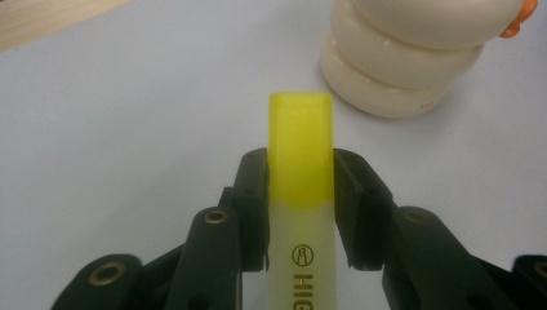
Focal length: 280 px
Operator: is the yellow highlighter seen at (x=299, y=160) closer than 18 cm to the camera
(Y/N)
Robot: Y
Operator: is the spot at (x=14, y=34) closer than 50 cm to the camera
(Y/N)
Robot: Y
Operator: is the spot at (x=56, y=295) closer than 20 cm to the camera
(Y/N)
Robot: Y
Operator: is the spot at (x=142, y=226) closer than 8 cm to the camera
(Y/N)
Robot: N
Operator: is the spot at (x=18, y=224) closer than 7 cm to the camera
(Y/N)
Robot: N
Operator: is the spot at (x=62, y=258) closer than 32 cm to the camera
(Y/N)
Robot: Y
